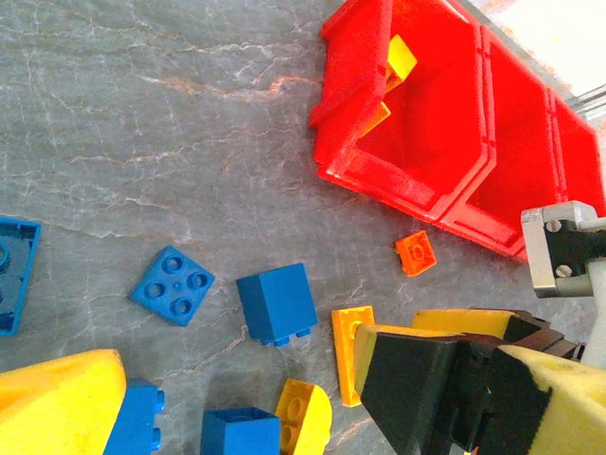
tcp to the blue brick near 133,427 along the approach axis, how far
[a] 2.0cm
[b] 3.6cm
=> [b] 3.6cm
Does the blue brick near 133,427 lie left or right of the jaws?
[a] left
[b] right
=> [a] left
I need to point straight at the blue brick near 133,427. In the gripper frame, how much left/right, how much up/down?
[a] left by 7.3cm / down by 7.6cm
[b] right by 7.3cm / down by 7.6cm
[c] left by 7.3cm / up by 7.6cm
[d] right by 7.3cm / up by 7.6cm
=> [a] left by 7.3cm / down by 7.6cm
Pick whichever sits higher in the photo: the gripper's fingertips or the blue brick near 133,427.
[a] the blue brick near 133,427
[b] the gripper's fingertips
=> [b] the gripper's fingertips
